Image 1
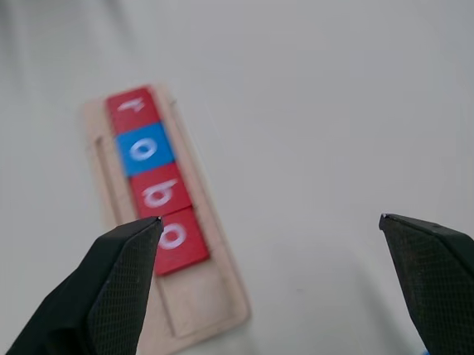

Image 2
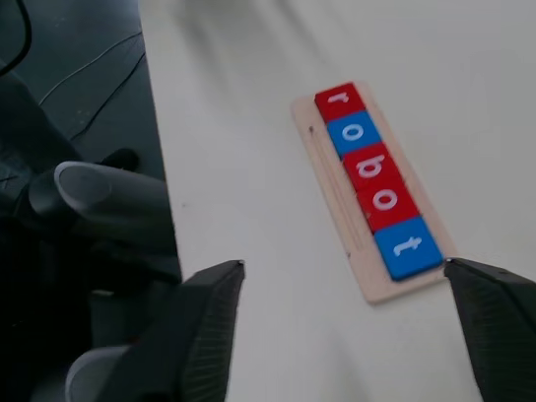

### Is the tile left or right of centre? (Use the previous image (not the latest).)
left

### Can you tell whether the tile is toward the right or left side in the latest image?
right

